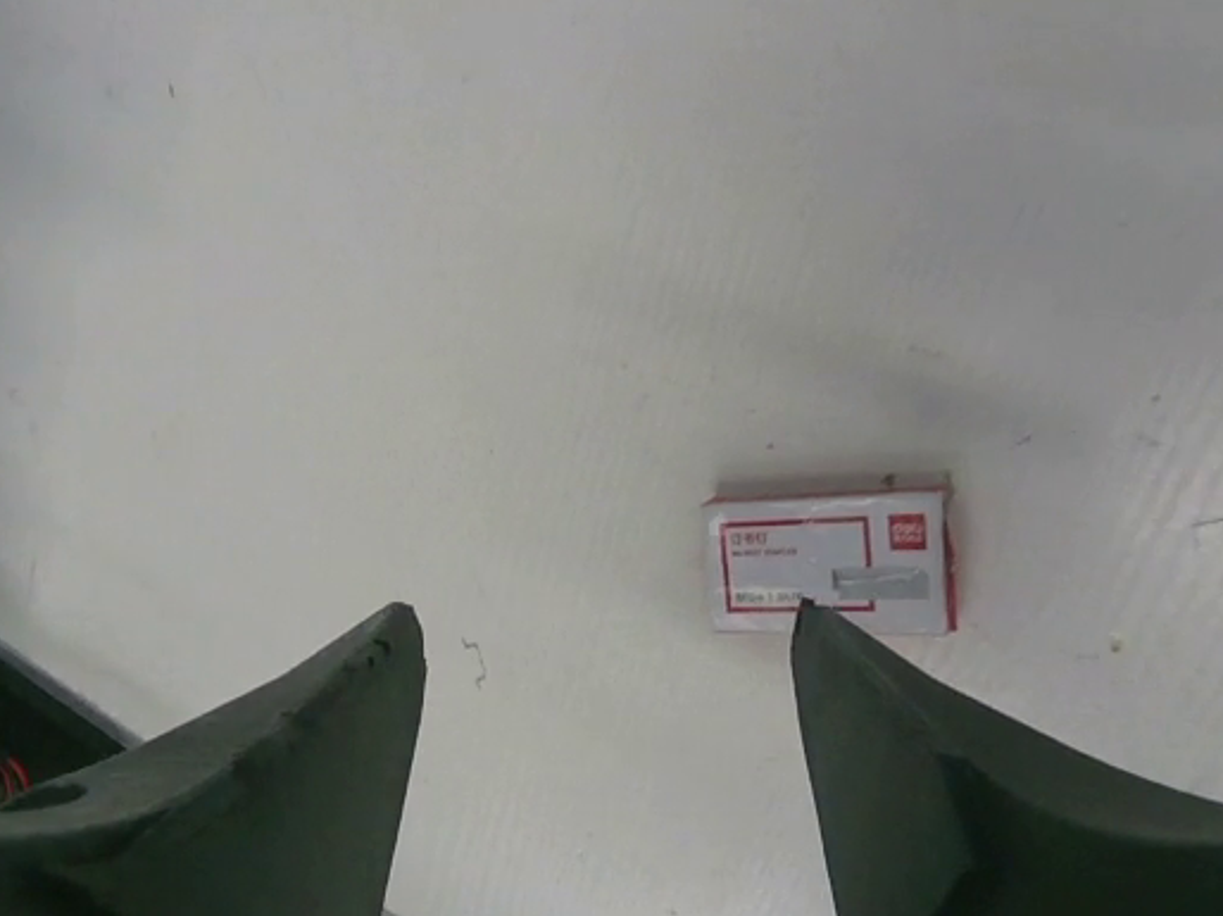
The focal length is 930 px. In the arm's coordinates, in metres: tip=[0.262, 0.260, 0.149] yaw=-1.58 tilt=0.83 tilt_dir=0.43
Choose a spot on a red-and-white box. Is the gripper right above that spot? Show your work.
Red-and-white box: pixel (860, 553)
Where the gripper would land: (806, 513)
Offset right in the picture ≈ 0.016 m
Offset up in the picture ≈ -0.011 m
Picture right, in the arm's axes = (cos(yaw), sin(yaw)) = (cos(-1.58), sin(-1.58)) = (-0.009, -1.000)
Picture up, in the arm's axes = (-sin(yaw), cos(yaw)) = (1.000, -0.009)
Move = offset right · picture right + offset up · picture up = 0.016 · (-0.009, -1.000) + (-0.011) · (1.000, -0.009) = (-0.011, -0.016) m
New position = tip + move = (0.262, 0.260) + (-0.011, -0.016) = (0.251, 0.244) m
Length of the move = √((-0.011)² + (-0.016)²) = 0.019 m
Lined up (within 0.02 m)? 0.019 < 0.02, so yes
